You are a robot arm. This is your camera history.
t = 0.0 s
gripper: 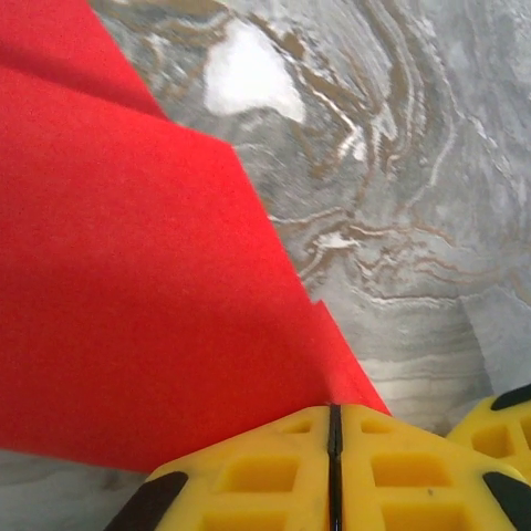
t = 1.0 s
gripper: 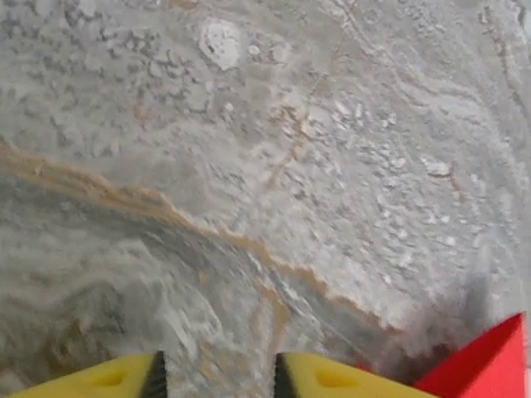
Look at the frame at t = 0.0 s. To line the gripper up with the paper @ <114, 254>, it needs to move 1.2 in left.
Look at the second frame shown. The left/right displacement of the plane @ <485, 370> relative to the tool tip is 2.8 in right.
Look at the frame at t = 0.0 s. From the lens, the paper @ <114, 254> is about 2.4 in away.
